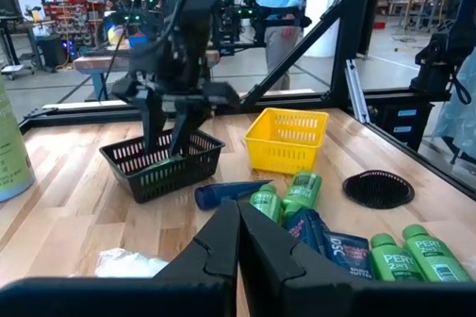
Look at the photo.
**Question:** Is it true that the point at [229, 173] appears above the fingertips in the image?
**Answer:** yes

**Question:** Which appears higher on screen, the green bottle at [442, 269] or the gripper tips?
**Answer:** the gripper tips

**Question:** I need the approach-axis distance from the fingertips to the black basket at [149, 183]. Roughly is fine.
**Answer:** 0.27 m

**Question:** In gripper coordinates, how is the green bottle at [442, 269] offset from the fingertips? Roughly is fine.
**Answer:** 0.19 m to the right, 0.12 m down and 0.12 m forward

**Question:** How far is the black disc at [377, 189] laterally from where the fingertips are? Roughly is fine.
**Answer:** 0.21 m to the right

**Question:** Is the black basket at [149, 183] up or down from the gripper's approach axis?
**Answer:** down

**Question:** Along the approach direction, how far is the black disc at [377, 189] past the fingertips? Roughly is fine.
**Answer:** 0.28 m

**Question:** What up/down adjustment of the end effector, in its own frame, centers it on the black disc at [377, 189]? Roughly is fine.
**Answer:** 0.11 m down

